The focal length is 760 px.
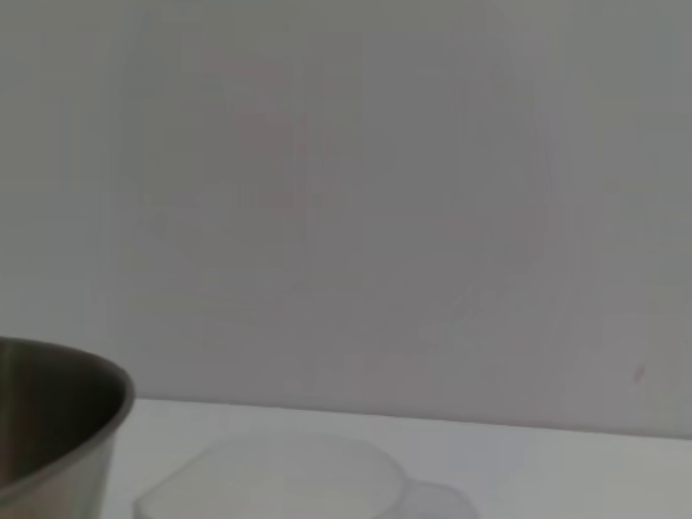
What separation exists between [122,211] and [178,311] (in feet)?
0.246

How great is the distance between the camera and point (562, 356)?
1.561ft

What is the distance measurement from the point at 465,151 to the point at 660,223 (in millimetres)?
122

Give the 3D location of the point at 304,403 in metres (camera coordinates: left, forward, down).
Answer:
(0.028, 0.513, 0.097)

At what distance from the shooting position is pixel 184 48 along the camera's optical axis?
465 mm

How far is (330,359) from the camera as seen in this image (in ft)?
1.647

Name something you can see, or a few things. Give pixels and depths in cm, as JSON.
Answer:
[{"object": "handle", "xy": [444, 509], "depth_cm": 39.8}]

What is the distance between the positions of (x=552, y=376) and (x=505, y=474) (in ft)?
0.258

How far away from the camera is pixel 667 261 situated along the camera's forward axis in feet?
1.479

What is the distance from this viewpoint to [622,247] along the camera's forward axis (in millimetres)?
453

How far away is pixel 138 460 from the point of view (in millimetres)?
449

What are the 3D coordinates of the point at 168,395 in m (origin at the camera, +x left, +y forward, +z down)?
(0.122, 0.530, 0.094)

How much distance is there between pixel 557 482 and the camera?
1.392 feet

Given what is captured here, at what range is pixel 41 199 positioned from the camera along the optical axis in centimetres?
50.7

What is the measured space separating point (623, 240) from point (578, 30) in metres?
0.125
